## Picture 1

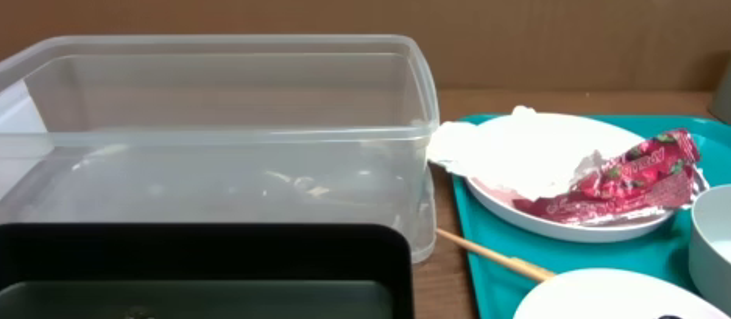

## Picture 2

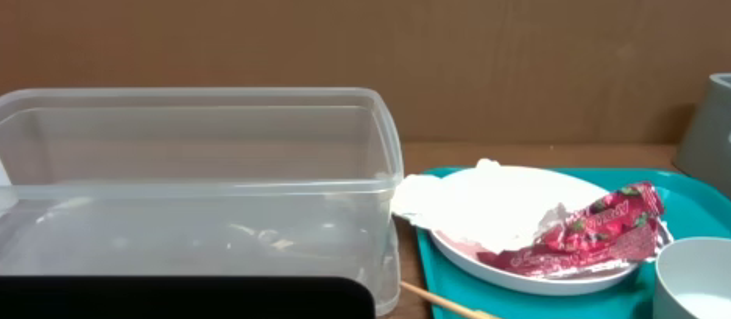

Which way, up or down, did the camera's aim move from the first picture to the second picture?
up

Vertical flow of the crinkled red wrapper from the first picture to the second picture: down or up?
down

